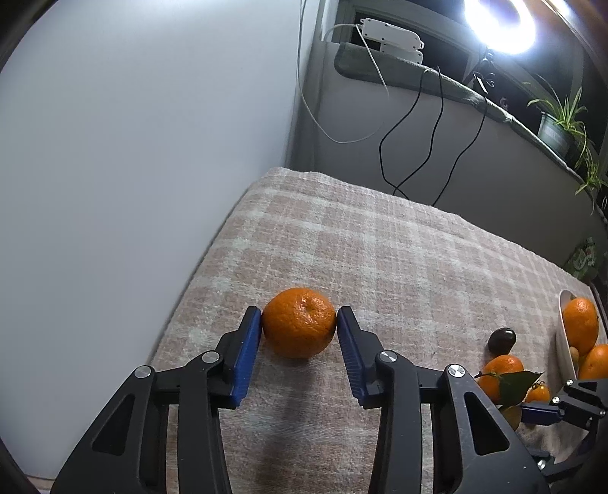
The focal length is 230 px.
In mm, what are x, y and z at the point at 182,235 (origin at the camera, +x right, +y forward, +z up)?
(-79, 143, 11)

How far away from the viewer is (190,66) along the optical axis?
9.1 centimetres

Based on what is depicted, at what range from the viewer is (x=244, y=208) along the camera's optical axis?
8.15 inches

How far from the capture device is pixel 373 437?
0.090 meters

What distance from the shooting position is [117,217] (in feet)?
0.269

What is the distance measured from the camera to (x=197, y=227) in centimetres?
16.0

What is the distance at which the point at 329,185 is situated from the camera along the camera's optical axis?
24.7cm

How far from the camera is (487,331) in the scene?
0.144m

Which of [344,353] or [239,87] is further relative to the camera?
[239,87]

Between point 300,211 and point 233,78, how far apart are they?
0.134 m

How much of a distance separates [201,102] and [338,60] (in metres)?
0.391

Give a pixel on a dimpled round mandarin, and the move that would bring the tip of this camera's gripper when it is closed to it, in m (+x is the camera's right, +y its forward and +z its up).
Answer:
(299, 322), offset (0.000, -0.024, 0.002)

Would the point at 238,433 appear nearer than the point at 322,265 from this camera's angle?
Yes

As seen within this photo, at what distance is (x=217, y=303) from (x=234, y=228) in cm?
7.1

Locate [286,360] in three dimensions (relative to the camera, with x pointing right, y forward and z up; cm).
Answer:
(-0.7, 12.0, -6.0)

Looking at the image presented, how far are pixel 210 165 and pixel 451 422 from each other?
197mm

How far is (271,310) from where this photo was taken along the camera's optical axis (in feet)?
0.372

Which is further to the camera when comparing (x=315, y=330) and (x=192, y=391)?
(x=315, y=330)
